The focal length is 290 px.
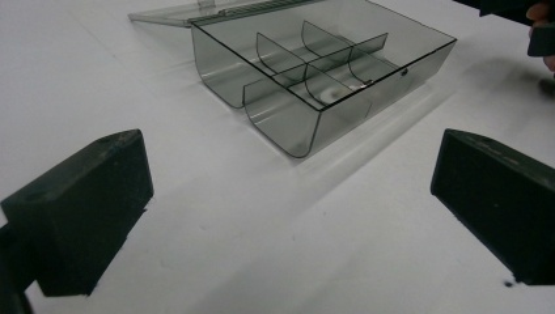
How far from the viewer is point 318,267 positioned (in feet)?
0.449

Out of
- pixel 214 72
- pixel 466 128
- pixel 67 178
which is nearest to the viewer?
pixel 67 178

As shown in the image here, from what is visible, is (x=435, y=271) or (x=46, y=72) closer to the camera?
(x=435, y=271)

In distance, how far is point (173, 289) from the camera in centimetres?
12.1

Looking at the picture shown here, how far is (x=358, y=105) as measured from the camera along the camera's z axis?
17.4 centimetres

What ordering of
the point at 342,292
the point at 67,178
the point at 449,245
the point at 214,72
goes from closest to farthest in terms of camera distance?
1. the point at 67,178
2. the point at 342,292
3. the point at 449,245
4. the point at 214,72

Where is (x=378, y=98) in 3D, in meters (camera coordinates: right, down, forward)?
(0.070, -0.040, 0.195)

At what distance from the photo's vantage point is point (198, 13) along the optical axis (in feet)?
1.032

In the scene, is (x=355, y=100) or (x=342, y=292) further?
(x=355, y=100)

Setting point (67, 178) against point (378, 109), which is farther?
point (378, 109)

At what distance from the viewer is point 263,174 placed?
17.1 centimetres

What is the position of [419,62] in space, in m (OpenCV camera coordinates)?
(0.103, -0.069, 0.205)

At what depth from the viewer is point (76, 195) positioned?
0.056 m

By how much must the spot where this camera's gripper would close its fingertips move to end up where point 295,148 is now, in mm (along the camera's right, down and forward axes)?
(6, -1, 68)

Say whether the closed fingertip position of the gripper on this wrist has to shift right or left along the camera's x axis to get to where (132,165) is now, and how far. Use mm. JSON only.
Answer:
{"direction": "left", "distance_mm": 42}

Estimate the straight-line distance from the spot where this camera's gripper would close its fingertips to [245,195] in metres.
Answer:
0.062

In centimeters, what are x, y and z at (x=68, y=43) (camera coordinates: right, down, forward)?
(-17.8, -9.7, 23.9)

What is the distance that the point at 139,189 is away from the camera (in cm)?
7.6

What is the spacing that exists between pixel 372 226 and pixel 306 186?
43 millimetres

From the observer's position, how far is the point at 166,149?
17.4cm

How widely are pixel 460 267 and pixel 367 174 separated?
0.228 ft

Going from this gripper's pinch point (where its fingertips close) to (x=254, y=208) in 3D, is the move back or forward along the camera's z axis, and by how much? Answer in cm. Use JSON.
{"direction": "forward", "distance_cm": 4.6}

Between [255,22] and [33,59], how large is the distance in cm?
17.5

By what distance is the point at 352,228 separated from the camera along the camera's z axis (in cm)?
15.4

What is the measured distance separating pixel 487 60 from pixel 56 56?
0.437 metres

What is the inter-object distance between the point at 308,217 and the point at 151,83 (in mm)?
158

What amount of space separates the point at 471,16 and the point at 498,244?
0.520 m
